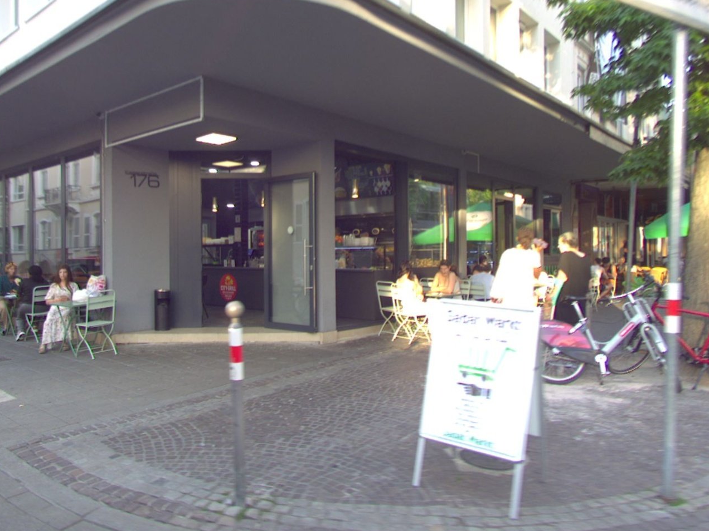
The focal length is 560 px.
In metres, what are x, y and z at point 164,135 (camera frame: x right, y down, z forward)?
(-2.67, -1.78, 7.51)

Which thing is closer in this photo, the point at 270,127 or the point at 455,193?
the point at 270,127

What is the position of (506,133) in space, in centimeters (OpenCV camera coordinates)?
(270, -231, 1037)

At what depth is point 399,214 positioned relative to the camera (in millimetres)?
12296

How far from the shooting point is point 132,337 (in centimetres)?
784

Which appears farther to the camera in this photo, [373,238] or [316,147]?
[373,238]

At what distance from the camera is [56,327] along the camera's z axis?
7.58 meters

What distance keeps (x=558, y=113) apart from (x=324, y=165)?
12.6ft

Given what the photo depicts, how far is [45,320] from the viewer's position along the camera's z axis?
7.50 meters

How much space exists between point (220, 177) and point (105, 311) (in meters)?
2.68

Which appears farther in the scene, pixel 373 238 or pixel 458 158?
pixel 458 158

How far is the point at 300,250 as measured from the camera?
8.52 metres

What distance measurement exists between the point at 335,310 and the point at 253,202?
20.4 ft

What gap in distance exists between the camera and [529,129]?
33.3 ft

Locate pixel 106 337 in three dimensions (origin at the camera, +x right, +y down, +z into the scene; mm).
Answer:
(-3469, 982, 7463)

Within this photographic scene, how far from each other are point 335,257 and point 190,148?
9.16 feet

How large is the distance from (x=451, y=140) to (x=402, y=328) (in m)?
3.84

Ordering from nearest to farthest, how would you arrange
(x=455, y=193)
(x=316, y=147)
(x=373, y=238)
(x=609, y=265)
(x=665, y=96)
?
(x=665, y=96) < (x=316, y=147) < (x=373, y=238) < (x=455, y=193) < (x=609, y=265)

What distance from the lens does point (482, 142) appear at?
11.2 meters

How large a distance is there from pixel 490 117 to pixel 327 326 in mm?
4162

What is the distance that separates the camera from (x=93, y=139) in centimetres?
806

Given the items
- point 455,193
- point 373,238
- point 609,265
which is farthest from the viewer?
point 609,265

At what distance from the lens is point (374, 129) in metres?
9.25
